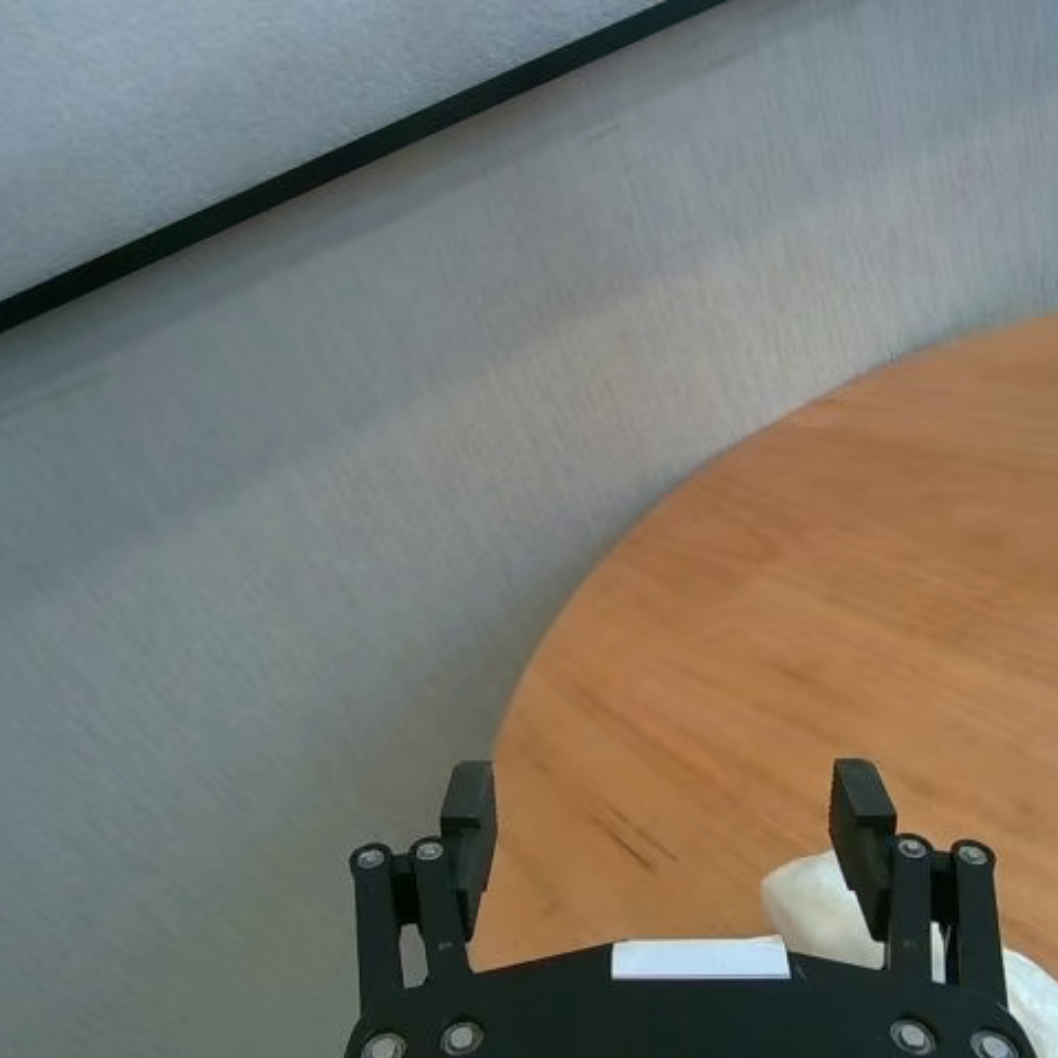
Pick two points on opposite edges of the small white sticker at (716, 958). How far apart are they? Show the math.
Real size ≈ 2.2 cm
Edge pixels: (611, 958), (787, 958)
Size in pixels = 787 - 611 = 176 px
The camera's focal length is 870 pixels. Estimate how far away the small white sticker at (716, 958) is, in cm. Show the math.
Depth = focal length · real size / size in pixels = 870 · 2.2 / 176 = 10.9 cm
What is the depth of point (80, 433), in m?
0.43
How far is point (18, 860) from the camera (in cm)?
50.2
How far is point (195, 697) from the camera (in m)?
0.50
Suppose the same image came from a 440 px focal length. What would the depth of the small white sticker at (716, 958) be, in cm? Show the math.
Depth = focal length · real size / size in pixels = 440 · 2.2 / 176 = 5.5 cm
